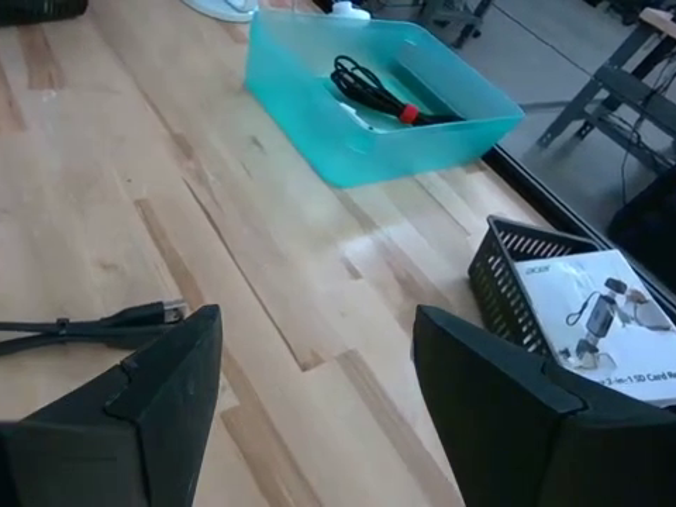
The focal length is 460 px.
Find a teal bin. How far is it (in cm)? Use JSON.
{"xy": [357, 155], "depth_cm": 36.8}
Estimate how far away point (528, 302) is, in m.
0.298
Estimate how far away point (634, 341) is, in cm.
29.8
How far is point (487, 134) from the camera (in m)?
0.471
